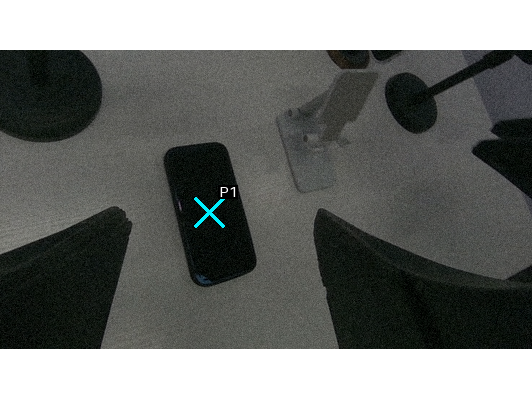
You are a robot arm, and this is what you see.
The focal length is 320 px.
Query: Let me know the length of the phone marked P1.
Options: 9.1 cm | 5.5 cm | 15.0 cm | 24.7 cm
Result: 15.0 cm
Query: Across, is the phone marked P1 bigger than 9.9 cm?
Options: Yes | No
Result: No
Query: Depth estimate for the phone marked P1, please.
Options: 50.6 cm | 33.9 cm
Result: 33.9 cm
